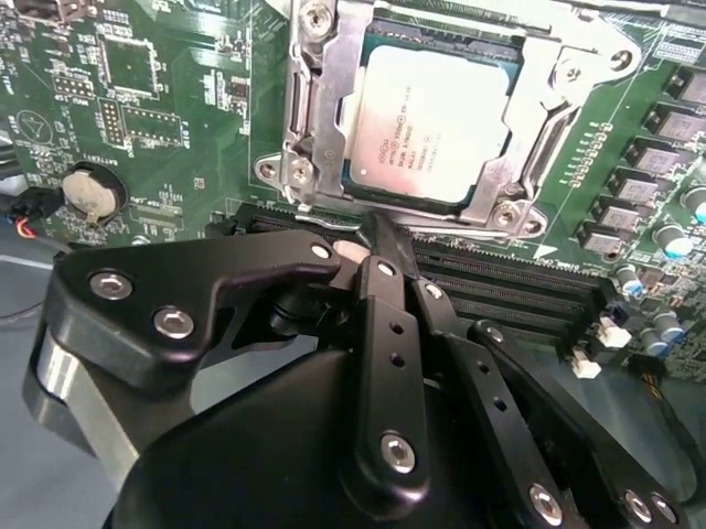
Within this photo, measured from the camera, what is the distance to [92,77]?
140mm

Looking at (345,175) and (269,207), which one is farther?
(269,207)

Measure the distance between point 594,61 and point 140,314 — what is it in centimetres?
12.5

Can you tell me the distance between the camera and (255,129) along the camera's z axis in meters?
0.14

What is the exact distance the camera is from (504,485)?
0.07m

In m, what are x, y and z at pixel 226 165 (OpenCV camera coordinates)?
(-0.044, -0.034, 0.154)

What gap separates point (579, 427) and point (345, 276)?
6.6 centimetres

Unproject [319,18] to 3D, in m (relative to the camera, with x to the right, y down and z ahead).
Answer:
(-0.009, -0.065, 0.116)

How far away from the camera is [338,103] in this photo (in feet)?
0.42

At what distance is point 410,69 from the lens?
11.9 centimetres

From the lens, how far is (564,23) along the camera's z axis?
0.368 ft

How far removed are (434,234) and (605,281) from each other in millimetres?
67

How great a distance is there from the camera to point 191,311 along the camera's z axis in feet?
0.25

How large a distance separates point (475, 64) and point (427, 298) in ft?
0.21

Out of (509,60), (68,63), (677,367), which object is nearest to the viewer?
(509,60)

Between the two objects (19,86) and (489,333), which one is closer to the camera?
(489,333)

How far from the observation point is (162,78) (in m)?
0.14
